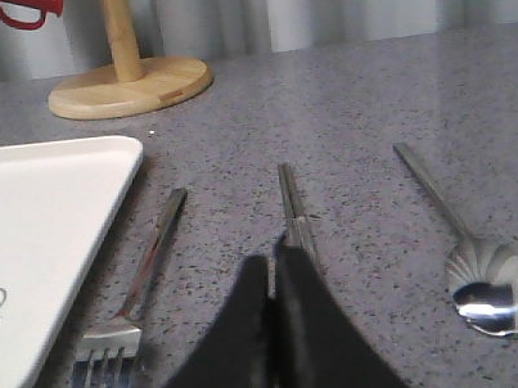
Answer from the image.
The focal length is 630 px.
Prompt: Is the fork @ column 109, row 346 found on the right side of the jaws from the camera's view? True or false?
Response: False

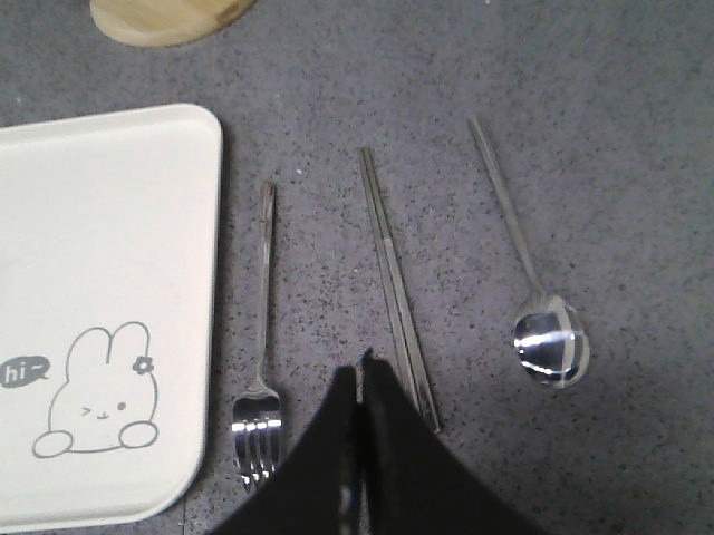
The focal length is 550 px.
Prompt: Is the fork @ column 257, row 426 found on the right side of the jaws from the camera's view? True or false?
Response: False

